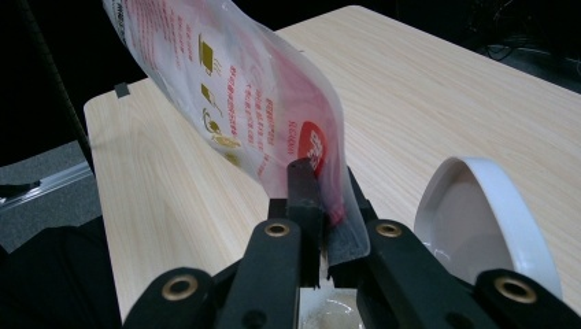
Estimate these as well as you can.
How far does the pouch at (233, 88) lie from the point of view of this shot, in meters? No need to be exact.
0.14 meters
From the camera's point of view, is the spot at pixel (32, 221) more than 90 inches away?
No
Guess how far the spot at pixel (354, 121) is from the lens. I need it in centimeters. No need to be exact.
40 centimeters
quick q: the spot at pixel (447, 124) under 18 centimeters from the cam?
No
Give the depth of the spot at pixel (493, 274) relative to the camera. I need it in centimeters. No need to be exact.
6 centimeters
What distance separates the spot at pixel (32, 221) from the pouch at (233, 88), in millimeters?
1390 millimeters
